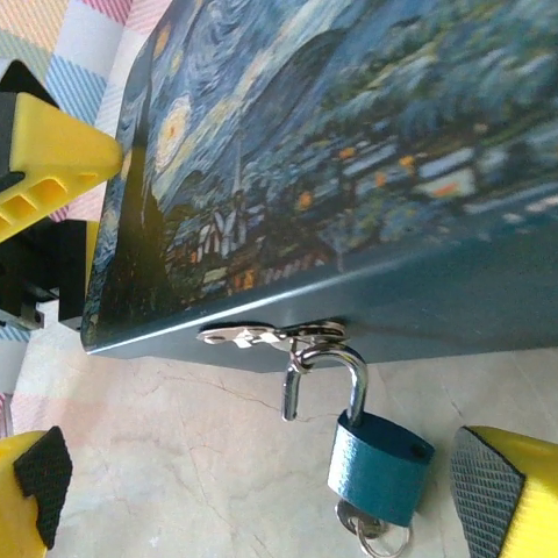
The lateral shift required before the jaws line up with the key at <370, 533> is 1.3 inches right.
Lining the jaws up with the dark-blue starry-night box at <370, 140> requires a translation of 0.6 inches right and 2.4 inches up.
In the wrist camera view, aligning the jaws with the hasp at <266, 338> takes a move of 0.1 inches right and 0.7 inches up.
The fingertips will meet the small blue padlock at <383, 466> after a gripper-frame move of 1.3 inches right, 0.8 inches down and 0.6 inches forward.
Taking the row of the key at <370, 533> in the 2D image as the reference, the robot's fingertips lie above it.
